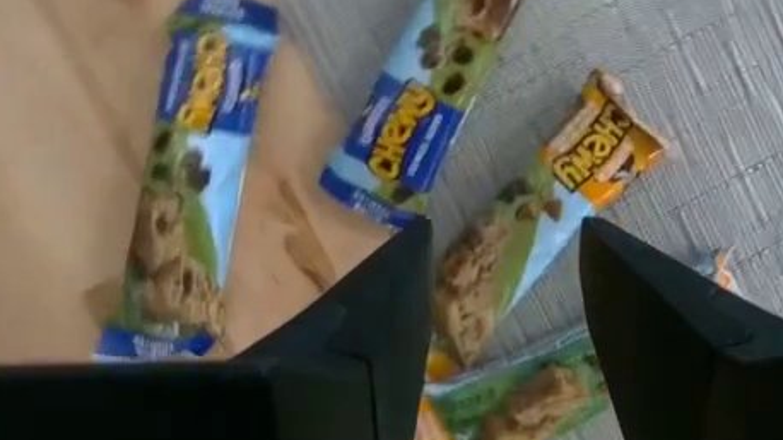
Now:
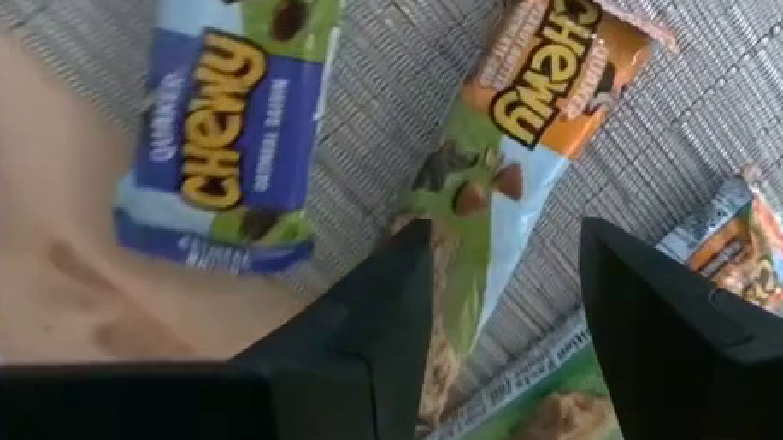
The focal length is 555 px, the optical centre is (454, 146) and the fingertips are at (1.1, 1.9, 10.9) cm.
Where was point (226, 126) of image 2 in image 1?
[403, 133]
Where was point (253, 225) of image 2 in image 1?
[399, 194]
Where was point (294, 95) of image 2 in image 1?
[444, 125]
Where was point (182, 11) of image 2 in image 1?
[398, 67]
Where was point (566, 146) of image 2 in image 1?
[595, 198]
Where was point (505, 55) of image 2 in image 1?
[568, 134]
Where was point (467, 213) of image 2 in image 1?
[523, 220]
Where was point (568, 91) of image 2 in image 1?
[602, 164]
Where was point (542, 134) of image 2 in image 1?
[580, 186]
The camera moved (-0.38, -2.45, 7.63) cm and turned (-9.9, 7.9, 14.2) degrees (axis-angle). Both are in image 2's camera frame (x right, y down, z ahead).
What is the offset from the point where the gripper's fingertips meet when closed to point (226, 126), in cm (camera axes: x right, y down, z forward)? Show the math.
Match in image 1: (403, 133)
Lens distortion: small
Without the rotation = (403, 133) rotated by (9.9, -7.9, -14.2) degrees = (309, 58)
Parallax in x = 309 - 226 = 83 px
Pixels from centre = 309 - 454 = -145 px
Depth = (focal length * move right - pixels from centre * move ahead) / parallax = (555 * (-0.38) - (-145) * 7.63) / 83 = (-210.9 - (-1106.35)) / 83 = 895.45 / 83 = 10.8 cm
Right of the camera = (x - centre x) * depth / focal length = (226 - 454) * 10.8 / 555 = -4.4 cm
Down from the camera = (y - centre y) * depth / focal length = (126 - 146) * 10.8 / 555 = -0.4 cm
From the fingertips = (right, down, depth) - fingertips = (-4.4, -0.4, 10.8) - (1.1, 1.9, 10.9) = (-5.5, -2.3, -0.1) cm
Would closing now pinch that exact spot? no
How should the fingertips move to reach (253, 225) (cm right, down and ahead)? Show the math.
Match in image 1: (399, 194)
Lens distortion: small
Without the rotation = (399, 194) rotated by (9.9, -7.9, -14.2) degrees = (323, 121)
Parallax in y = 121 - 225 = -104 px
Pixels from centre = 121 - 146 = -25 px
Depth = (focal length * move down - pixels from centre * move ahead) / parallax = (555 * (-2.45) - (-25) * 7.63) / (-104) = (-1359.75 - (-190.75)) / (-104) = -1169 / (-104) = 11.2 cm
Right of the camera = (x - centre x) * depth / focal length = (253 - 454) * 11.2 / 555 = -4.1 cm
Down from the camera = (y - centre y) * depth / focal length = (225 - 146) * 11.2 / 555 = 1.6 cm
From the fingertips = (right, down, depth) - fingertips = (-4.1, 1.6, 11.2) - (1.1, 1.9, 10.9) = (-5.2, -0.3, 0.3) cm
Would closing now pinch that exact spot? no
